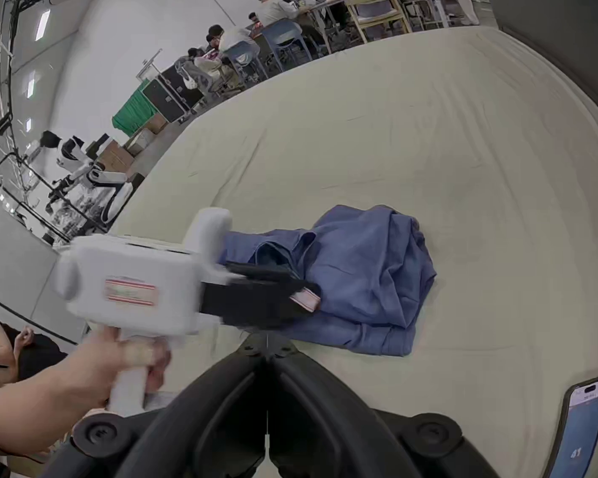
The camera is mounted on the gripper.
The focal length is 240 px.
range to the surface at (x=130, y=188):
2.209m
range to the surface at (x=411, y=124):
0.422m
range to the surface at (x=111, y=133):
6.593m
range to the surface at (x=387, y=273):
0.238m
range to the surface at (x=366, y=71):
0.671m
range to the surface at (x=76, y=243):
0.125m
